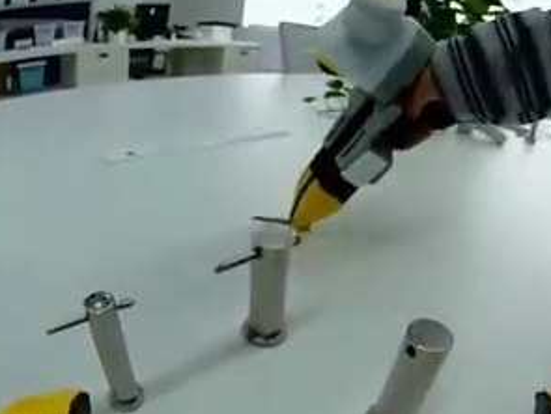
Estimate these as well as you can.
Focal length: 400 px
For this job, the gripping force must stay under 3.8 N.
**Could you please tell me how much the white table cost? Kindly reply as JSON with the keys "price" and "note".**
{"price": null, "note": "The photo can't show what the table cost, so I can't tell."}

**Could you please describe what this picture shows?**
A gripper with yellow tips, near an arm in a striped sleeve, reaches toward one of several upright metal cylinders on a white table, with shelves and plants in the background.

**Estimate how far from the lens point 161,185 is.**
roughly 0.398 meters

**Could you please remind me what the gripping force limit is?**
3.8 N.

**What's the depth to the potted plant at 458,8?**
roughly 0.780 meters

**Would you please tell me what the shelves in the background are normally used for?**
Storing and displaying things.

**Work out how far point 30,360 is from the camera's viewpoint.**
roughly 0.178 meters

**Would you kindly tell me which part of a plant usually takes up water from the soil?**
The roots.

